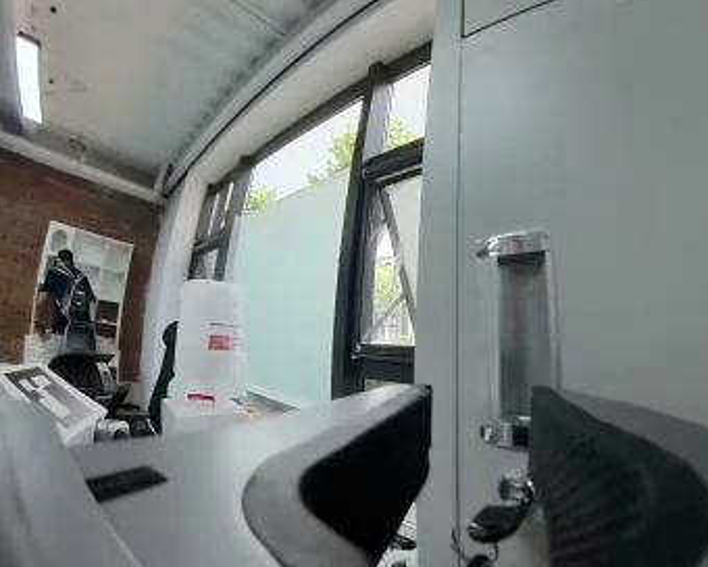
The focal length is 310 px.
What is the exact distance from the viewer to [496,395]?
142 mm

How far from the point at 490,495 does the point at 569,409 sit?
0.319 feet

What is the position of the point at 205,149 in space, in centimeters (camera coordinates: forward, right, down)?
(295.4, -148.8, -120.6)

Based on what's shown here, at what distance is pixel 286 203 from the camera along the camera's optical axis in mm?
2116

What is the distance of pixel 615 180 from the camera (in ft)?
0.34

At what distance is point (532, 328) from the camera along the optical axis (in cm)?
13.2

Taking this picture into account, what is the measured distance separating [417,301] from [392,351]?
1.03 metres

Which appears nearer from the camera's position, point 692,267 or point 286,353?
point 692,267

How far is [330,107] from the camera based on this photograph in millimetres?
1922

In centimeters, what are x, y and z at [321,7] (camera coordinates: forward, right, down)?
(144.2, -30.5, -149.3)

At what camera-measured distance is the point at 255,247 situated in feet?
7.86

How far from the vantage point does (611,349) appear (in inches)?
4.03

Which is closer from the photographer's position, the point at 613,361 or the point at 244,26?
the point at 613,361

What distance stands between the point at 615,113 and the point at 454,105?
0.11 meters

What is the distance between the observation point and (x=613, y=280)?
0.10m

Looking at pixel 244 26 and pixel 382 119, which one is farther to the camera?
pixel 244 26

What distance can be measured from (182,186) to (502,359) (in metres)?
3.92
